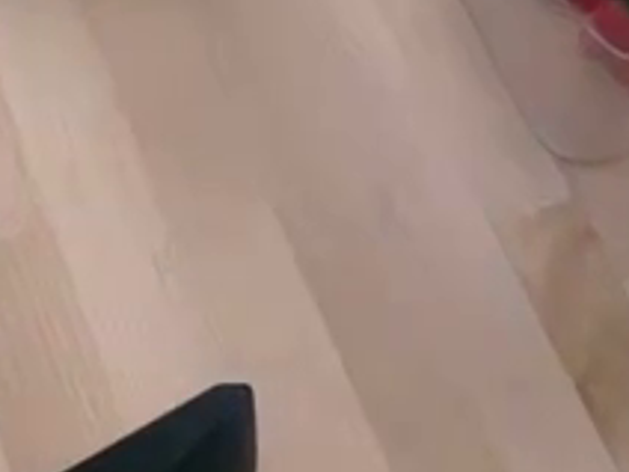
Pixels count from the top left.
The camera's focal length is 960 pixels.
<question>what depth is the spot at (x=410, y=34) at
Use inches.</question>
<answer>Close to 19.8 in.</answer>
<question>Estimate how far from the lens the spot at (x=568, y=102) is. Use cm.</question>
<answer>Looks like 49.1 cm.</answer>
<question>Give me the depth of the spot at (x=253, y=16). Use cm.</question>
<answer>Approximately 49.9 cm.</answer>
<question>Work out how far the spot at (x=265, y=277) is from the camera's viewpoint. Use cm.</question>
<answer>It's about 44.0 cm away.</answer>
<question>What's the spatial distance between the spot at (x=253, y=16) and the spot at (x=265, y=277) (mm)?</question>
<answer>Just about 143 mm.</answer>
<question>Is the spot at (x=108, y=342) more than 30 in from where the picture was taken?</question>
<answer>No</answer>
